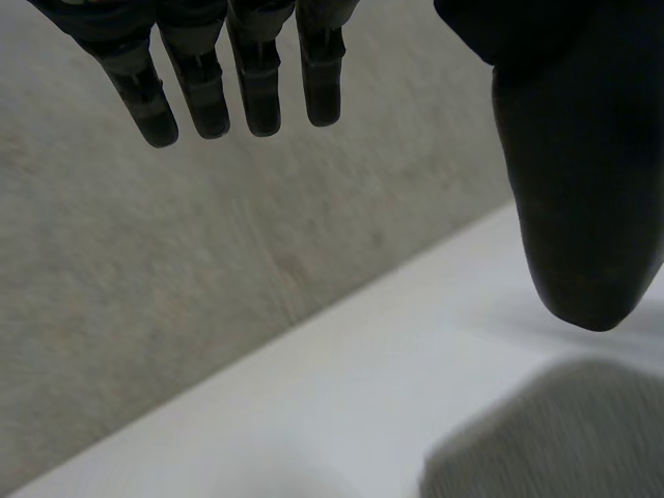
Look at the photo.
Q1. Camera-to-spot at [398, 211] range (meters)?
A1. 0.798

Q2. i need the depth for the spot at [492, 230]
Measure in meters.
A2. 0.805

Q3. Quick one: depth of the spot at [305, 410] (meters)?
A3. 0.456

